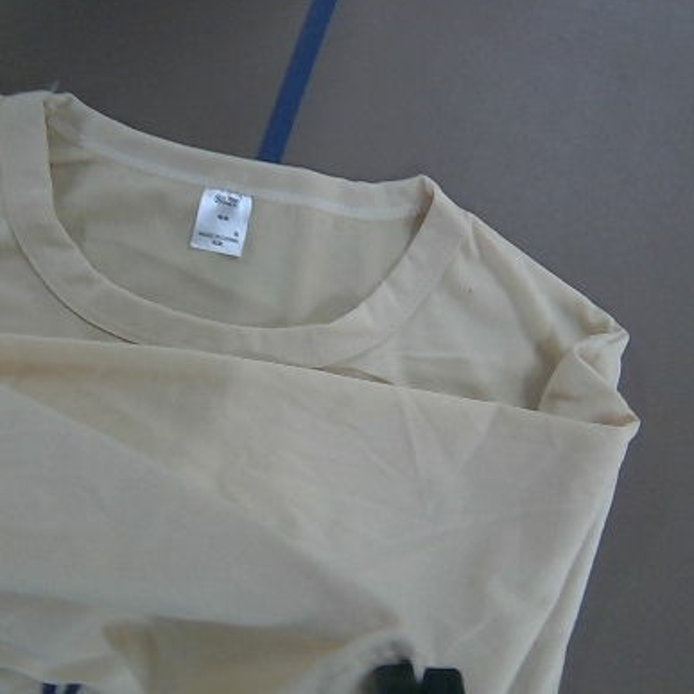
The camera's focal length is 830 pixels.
<question>How wide is the label from the gripper's point of view? Use millimeters. Format: JSON</question>
<answer>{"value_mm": 20}</answer>
<question>Depth reading at the label? Use millimeters. Format: JSON</question>
<answer>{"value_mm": 341}</answer>
